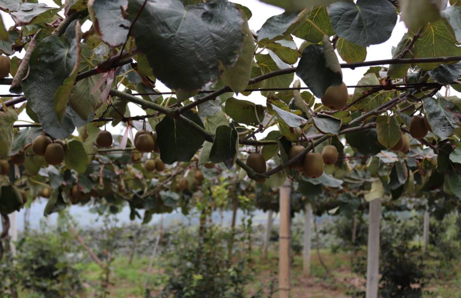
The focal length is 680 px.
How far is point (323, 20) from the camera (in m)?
1.260
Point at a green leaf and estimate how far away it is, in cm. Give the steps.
Pixel: (242, 63)
Endpoints: (234, 91), (245, 18)
Apparent size = √((245 − 234)² + (91 − 18)²) = 74 px
Real size ≈ 12.6 cm
Depth = focal length × real size / apparent size = 680 × 12.6 / 74 = 115.8 cm
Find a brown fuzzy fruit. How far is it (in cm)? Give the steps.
Pixel: (335, 97)
Endpoints: (325, 106), (346, 87)
Apparent size = √((346 − 325)² + (106 − 87)²) = 28 px
Real size ≈ 5.4 cm
Depth = focal length × real size / apparent size = 680 × 5.4 / 28 = 131.1 cm
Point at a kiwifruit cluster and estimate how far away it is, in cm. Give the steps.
Pixel: (49, 149)
Endpoints: (33, 140), (63, 158)
Apparent size = √((63 − 33)² + (158 − 140)²) = 35 px
Real size ≈ 9.3 cm
Depth = focal length × real size / apparent size = 680 × 9.3 / 35 = 180.7 cm
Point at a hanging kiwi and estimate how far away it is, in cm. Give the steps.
Pixel: (257, 164)
Endpoints: (251, 153), (264, 181)
Apparent size = √((264 − 251)² + (181 − 153)²) = 31 px
Real size ≈ 7.2 cm
Depth = focal length × real size / apparent size = 680 × 7.2 / 31 = 157.9 cm
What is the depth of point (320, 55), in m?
1.230
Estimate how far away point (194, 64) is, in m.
1.022
